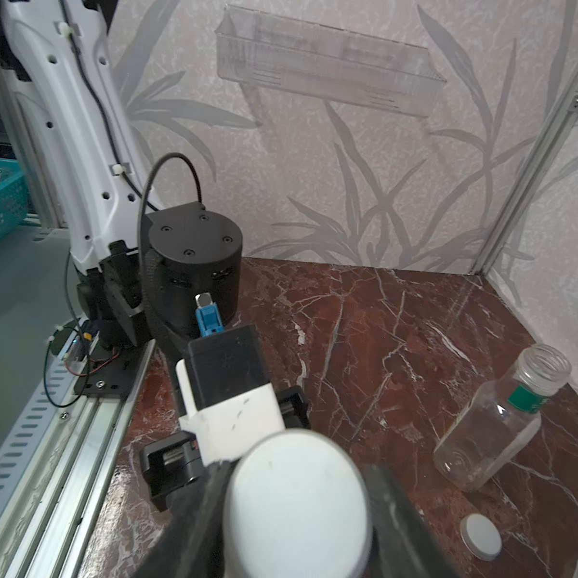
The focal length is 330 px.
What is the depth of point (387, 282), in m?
0.723
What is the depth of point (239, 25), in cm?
53.8
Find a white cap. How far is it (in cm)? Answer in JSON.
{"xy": [479, 531], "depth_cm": 36.9}
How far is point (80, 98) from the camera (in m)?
0.255
